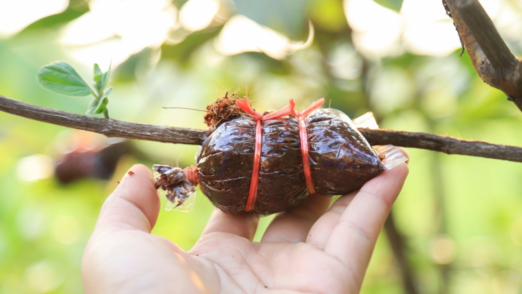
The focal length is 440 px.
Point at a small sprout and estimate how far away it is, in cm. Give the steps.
Pixel: (77, 84)
Edge pixels: (38, 70), (108, 97)
Span in the image = √((108 - 38)² + (97 - 70)²) = 75 px
Real span ≈ 4.0 cm
Distance = focal length × real span / span in the image = 440 × 4.0 / 75 = 23.5 cm
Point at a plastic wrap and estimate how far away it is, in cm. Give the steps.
Pixel: (284, 160)
Edge pixels: (163, 179), (394, 148)
Span in the image = √((394 - 163)² + (179 - 148)²) = 233 px
Real span ≈ 12.6 cm
Distance = focal length × real span / span in the image = 440 × 12.6 / 233 = 23.8 cm
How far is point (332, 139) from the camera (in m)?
0.233
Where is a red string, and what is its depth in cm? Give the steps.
Pixel: (257, 145)
Edge pixels: (251, 211), (260, 113)
Span in the image = √((260 - 251)² + (211 - 113)²) = 98 px
Real span ≈ 5.4 cm
Distance = focal length × real span / span in the image = 440 × 5.4 / 98 = 24.2 cm
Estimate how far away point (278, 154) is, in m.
0.233
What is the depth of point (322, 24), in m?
0.333
